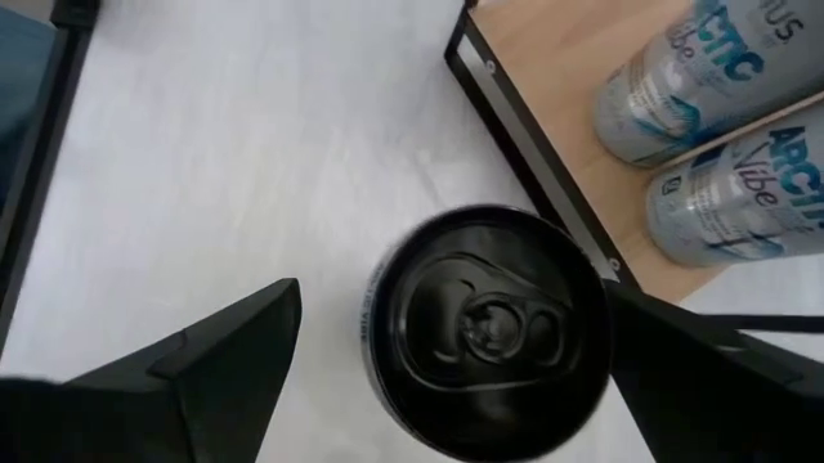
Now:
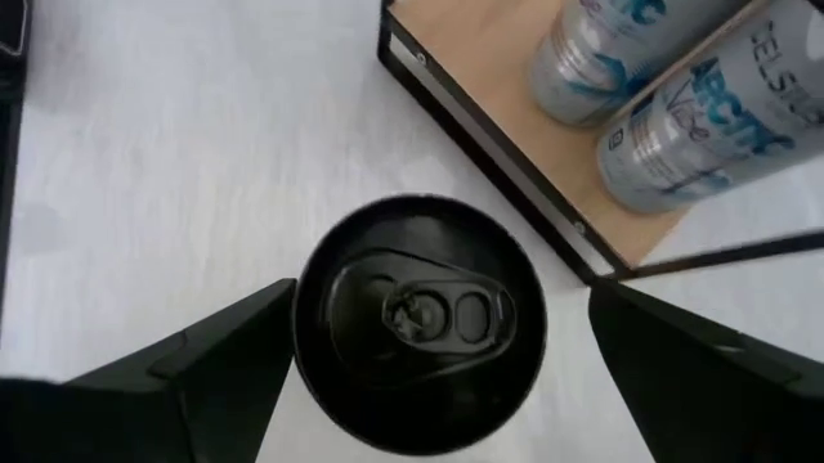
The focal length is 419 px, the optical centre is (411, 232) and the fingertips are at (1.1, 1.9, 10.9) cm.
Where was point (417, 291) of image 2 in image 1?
[494, 302]
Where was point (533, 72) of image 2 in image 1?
[600, 103]
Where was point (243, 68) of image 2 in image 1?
[308, 44]
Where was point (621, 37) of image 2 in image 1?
[706, 87]
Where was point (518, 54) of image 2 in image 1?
[588, 81]
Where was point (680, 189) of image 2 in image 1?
[727, 247]
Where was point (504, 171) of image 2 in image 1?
[545, 192]
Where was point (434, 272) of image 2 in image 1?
[513, 286]
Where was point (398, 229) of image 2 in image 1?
[483, 238]
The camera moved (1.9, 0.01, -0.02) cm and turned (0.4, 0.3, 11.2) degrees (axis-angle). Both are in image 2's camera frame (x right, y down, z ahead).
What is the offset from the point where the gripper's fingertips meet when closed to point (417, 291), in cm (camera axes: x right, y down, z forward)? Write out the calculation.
Same point in image 1: (494, 302)
Lens distortion: small
Corrected for the turn = (494, 302) rotated by (-0.4, -0.3, -11.2) degrees = (504, 288)
Parallax in x = 504 - 417 = 87 px
Pixels from centre = 504 - 411 = 93 px
Depth = (focal length * move right - pixels from centre * move ahead) / parallax = (419 * 1.9 - 93 * (-0.02)) / 87 = (796.1 - (-1.86)) / 87 = 797.96 / 87 = 9.2 cm
Right of the camera = (x - centre x) * depth / focal length = (417 - 411) * 9.2 / 419 = 0.1 cm
Down from the camera = (y - centre y) * depth / focal length = (291 - 232) * 9.2 / 419 = 1.3 cm
Offset = (right, down, depth) - fingertips = (0.1, 1.3, 9.2) - (1.1, 1.9, 10.9) = (-1.0, -0.6, -1.7) cm
If I closed now, would that point be between the fingertips? maybe
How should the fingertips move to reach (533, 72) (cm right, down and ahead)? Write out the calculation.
Same point in image 1: (600, 103)
Lens distortion: small
Corrected for the turn = (600, 103) rotated by (-0.4, -0.3, -11.2) degrees = (569, 73)
Parallax in x = 569 - 533 = 36 px
Pixels from centre = 569 - 411 = 158 px
Depth = (focal length * move right - pixels from centre * move ahead) / parallax = (419 * 1.9 - 158 * (-0.02)) / 36 = (796.1 - (-3.16)) / 36 = 799.26 / 36 = 22.2 cm
Right of the camera = (x - centre x) * depth / focal length = (533 - 411) * 22.2 / 419 = 6.5 cm
Down from the camera = (y - centre y) * depth / focal length = (72 - 232) * 22.2 / 419 = -8.5 cm
Offset = (right, down, depth) - fingertips = (6.5, -8.5, 22.2) - (1.1, 1.9, 10.9) = (5.4, -10.4, 11.3) cm
If I closed now, would that point be between the fingertips? no
